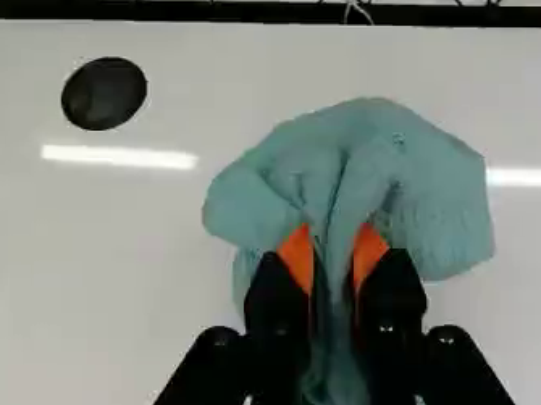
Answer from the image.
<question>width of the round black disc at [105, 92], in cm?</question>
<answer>8.6 centimeters</answer>
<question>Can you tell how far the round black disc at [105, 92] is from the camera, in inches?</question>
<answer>15.9 inches</answer>
